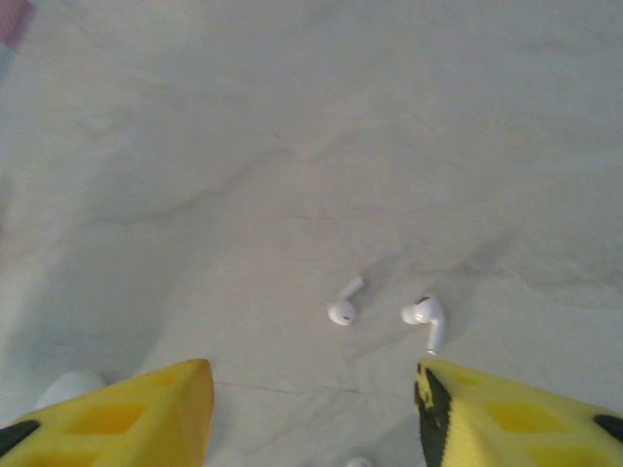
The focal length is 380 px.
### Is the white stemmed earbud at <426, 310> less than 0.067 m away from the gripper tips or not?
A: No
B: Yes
A

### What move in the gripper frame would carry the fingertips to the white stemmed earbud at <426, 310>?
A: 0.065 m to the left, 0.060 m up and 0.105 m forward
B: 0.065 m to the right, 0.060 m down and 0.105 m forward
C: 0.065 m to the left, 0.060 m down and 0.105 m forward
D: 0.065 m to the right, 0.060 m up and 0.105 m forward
B

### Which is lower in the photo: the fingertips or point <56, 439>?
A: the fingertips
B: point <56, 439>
B

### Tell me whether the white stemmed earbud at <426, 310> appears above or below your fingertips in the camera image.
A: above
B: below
A

